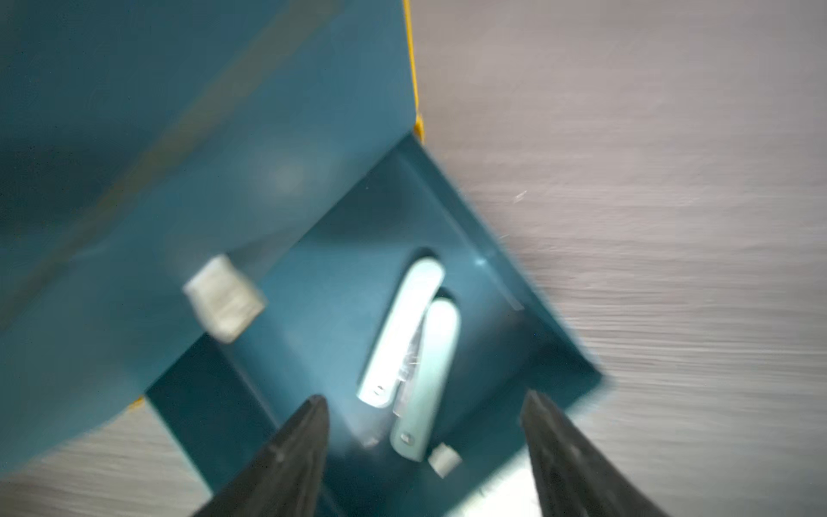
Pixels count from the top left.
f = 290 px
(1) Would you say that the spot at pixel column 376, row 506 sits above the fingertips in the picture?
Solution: No.
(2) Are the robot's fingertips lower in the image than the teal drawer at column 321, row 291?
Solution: Yes.
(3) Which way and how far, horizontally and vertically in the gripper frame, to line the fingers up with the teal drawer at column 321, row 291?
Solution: The gripper should go 0.069 m to the left and 0.028 m down.
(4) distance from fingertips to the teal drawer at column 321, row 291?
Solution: Close to 0.130 m.
